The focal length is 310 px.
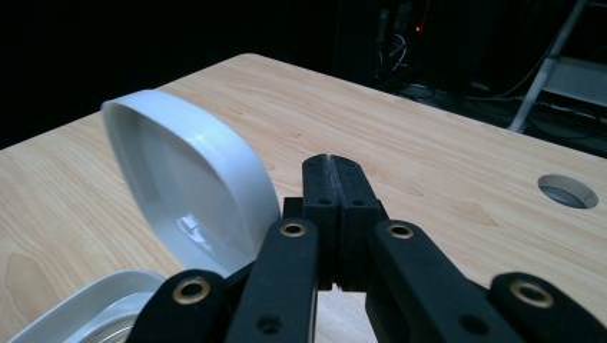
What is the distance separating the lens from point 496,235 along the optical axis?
27.2cm

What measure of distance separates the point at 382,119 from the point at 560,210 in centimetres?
21.4

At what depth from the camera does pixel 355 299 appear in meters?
0.23

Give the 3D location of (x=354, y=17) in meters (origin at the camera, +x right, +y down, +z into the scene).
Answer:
(0.187, -0.561, 1.131)

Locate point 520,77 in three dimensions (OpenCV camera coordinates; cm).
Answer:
(98.1, -42.2, 139.4)

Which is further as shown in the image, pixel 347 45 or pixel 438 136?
pixel 347 45

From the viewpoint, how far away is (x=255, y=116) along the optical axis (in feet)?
1.41

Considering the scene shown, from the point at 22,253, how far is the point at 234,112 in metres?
0.27

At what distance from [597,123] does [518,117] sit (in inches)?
17.80

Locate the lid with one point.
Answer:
(188, 189)

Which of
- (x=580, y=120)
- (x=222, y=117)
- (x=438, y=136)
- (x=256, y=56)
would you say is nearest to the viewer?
(x=438, y=136)

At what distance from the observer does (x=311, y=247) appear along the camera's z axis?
67mm

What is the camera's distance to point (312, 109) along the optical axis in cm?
43.9

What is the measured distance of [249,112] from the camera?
17.26 inches

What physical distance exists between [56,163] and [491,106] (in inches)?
65.99

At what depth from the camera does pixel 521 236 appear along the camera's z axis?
27.1 cm

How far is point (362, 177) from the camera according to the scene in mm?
94

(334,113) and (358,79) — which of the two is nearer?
(334,113)
